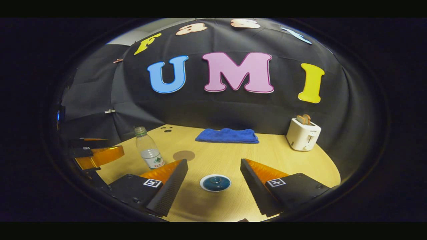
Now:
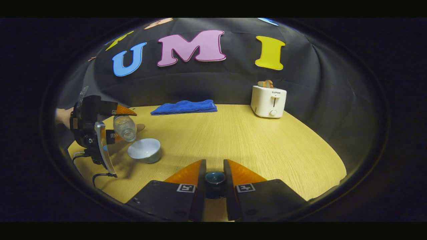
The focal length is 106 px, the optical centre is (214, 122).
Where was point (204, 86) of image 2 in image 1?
[249, 116]
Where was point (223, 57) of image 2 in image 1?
[271, 89]
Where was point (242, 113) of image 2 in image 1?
[280, 146]
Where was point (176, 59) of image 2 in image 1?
[224, 85]
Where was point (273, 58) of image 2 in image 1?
[314, 90]
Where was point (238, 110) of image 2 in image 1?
[276, 142]
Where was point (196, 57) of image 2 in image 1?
[246, 86]
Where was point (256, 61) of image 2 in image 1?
[299, 94]
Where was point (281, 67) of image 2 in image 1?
[318, 100]
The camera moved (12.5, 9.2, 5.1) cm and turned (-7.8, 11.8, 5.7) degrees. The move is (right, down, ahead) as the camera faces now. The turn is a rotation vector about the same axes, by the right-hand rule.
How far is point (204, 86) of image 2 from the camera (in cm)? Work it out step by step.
Same point in image 1: (249, 116)
Lens distortion: too large to triangulate
Estimated depth: about 57.2 cm
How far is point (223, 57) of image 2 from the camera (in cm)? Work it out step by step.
Same point in image 1: (271, 89)
Lens distortion: too large to triangulate
Estimated depth: about 46.0 cm
